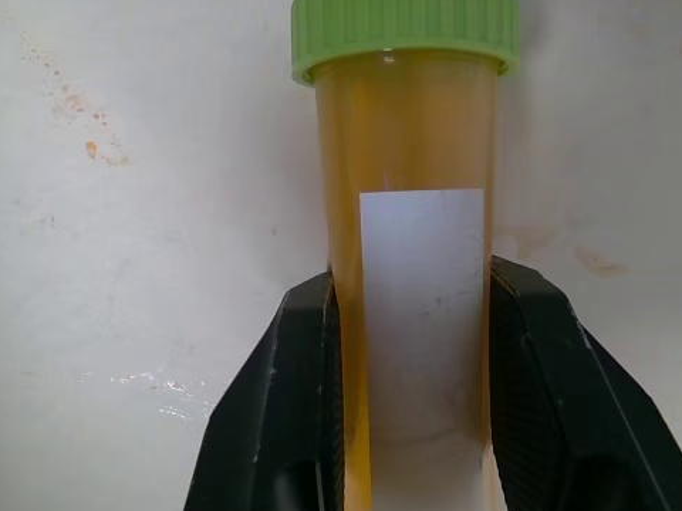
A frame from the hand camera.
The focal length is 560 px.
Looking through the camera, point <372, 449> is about 9 cm away.
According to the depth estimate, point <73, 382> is 12 cm from the camera.
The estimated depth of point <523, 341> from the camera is 7 cm.
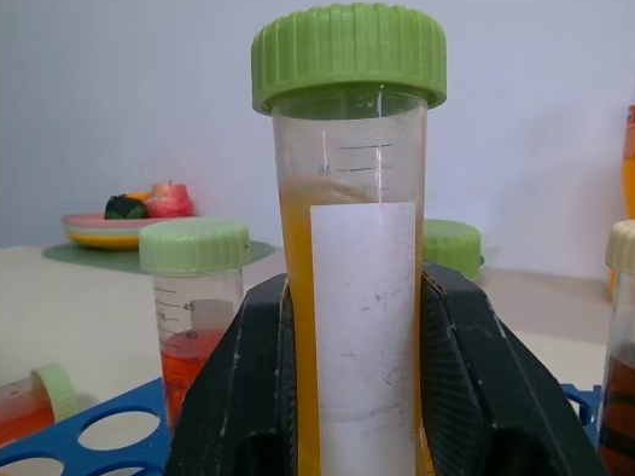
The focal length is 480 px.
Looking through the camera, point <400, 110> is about 8 cm away.
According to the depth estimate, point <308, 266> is 8 cm from the camera.
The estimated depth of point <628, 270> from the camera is 13 cm.
